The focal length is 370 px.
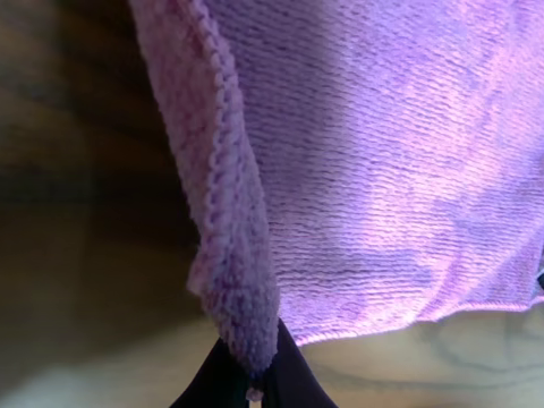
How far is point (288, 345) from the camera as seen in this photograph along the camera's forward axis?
3.01 inches

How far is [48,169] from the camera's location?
0.07 m

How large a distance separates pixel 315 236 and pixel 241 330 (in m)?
0.04

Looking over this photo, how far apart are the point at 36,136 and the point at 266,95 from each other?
2.05 inches

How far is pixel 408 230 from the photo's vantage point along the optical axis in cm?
13.5

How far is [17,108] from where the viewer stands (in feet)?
0.22

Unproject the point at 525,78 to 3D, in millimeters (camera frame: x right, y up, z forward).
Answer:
(102, 51, 153)

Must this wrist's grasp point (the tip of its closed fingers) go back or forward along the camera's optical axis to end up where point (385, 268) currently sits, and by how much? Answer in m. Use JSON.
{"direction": "forward", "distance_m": 0.035}

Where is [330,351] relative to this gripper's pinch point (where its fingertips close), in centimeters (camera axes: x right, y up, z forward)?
(2.8, -2.2, 4.5)

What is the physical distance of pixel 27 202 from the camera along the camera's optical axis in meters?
0.07

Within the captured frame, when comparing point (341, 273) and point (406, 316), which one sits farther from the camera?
point (406, 316)

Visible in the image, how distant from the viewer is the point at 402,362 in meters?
0.17

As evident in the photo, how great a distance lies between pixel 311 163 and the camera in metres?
0.10

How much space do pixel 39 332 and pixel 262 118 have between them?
0.07 meters

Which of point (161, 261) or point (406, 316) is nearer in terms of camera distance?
point (161, 261)

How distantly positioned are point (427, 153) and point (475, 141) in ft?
0.09

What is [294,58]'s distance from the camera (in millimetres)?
93

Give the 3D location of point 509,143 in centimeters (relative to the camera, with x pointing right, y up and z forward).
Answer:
(9.9, 2.5, 15.9)

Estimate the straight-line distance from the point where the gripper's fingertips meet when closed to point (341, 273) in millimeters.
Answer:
39

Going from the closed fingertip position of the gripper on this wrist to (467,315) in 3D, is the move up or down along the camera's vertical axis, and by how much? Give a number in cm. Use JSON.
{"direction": "down", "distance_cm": 2.4}

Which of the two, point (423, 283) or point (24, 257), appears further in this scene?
point (423, 283)

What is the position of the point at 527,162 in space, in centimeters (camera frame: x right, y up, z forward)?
(11.5, 1.9, 17.1)

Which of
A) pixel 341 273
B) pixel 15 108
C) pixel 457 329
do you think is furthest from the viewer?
pixel 457 329

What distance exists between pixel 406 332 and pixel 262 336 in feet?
0.38

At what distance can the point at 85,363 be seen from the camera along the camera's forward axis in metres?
0.09

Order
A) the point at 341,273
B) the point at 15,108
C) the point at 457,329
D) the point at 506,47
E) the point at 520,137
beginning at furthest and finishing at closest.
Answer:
1. the point at 457,329
2. the point at 520,137
3. the point at 506,47
4. the point at 341,273
5. the point at 15,108

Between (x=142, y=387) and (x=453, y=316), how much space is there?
0.506 feet
